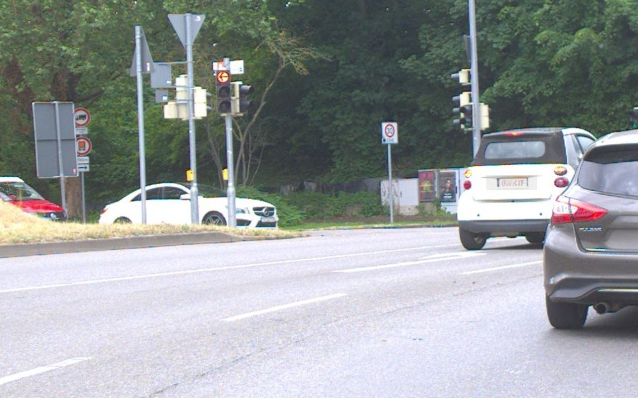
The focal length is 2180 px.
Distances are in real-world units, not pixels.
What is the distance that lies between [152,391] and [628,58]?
4850 cm

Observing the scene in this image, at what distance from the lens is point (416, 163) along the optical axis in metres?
70.1

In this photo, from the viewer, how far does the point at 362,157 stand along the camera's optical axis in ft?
230

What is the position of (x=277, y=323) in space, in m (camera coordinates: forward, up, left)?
(17.30, -0.99, 0.33)

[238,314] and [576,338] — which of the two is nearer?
[576,338]

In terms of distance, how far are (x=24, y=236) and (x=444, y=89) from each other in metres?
41.3

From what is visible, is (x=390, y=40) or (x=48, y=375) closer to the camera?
(x=48, y=375)

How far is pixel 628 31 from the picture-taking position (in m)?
60.0

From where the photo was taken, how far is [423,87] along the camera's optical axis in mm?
70581

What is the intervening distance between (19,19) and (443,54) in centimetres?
1653

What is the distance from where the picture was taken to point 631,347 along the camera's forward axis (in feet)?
51.0

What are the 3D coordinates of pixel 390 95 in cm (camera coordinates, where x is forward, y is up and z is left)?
(6797, 322, -223)

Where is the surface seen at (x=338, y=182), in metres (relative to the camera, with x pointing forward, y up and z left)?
(71.56, 0.53, -0.65)

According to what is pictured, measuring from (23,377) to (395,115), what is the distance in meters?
55.6

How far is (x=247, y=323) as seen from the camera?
17.2 meters

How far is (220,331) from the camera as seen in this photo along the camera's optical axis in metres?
16.6

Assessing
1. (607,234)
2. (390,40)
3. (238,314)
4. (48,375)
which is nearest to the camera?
(48,375)

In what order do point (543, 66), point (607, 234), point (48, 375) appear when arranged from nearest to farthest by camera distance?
point (48, 375)
point (607, 234)
point (543, 66)

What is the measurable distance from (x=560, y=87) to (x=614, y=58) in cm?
270

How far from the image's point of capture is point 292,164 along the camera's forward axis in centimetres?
7512

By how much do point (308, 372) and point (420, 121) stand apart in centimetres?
5641

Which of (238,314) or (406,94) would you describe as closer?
(238,314)

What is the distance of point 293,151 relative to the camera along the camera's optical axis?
244 feet
